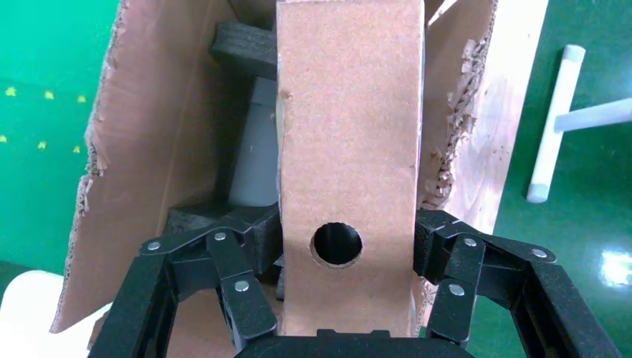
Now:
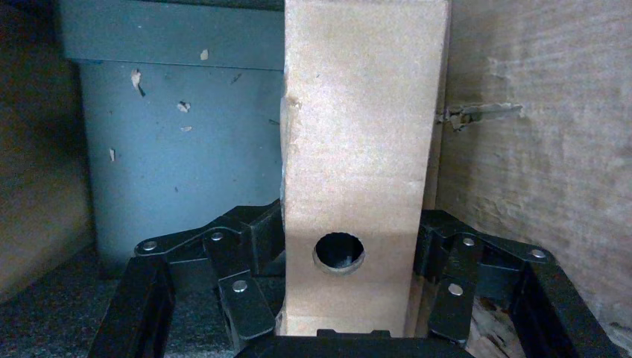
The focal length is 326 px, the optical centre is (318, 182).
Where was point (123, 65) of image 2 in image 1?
[268, 109]
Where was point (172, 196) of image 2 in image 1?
[271, 173]
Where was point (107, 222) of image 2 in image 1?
[237, 180]
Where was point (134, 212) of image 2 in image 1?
[251, 178]
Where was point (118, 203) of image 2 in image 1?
[245, 171]
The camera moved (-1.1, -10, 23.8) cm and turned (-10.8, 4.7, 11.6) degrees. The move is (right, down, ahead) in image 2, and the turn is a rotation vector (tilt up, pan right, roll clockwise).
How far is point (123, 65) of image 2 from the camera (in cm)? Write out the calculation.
Match in image 1: (268, 109)
Lens distortion: small
With the camera's turn undone = (268, 109) rotated by (10.8, -4.7, -11.6) degrees = (215, 55)
Disparity in x = 215 - 123 = 92 px
Pixels from centre = 215 - 318 = -103 px
Depth = (focal length * move right - pixels from centre * move ahead) / disparity = (326 * (-1.1) - (-103) * 23.8) / 92 = (-358.6 - (-2451.4)) / 92 = 2092.8 / 92 = 22.7 cm
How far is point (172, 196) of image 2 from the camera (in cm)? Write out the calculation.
Match in image 1: (271, 173)
Lens distortion: small
With the camera's turn undone = (271, 173) rotated by (10.8, -4.7, -11.6) degrees = (235, 123)
Disparity in y = 123 - 196 = -73 px
Pixels from centre = 123 - 182 = -59 px
Depth = (focal length * move down - pixels from centre * move ahead) / disparity = (326 * (-10) - (-59) * 23.8) / (-73) = (-3260 - (-1404.2)) / (-73) = -1855.8 / (-73) = 25.4 cm
